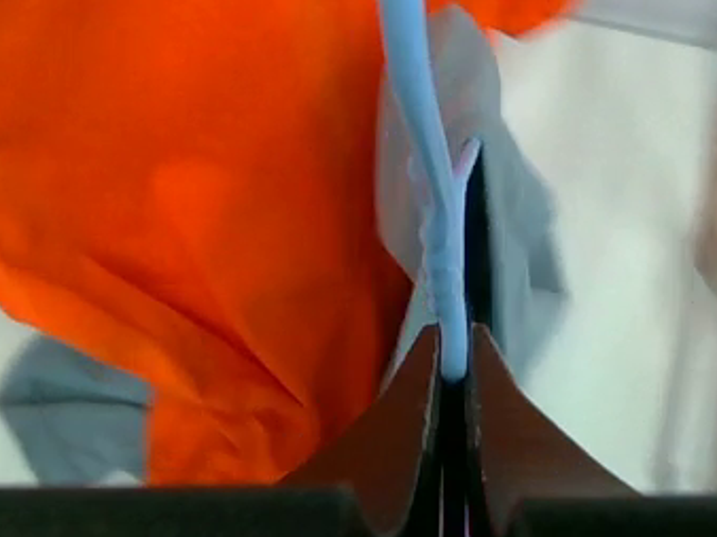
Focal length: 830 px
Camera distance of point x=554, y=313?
About 607 mm from the camera.
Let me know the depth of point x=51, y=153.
Its depth is about 415 mm.
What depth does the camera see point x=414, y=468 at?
Roughly 84 mm from the viewpoint.
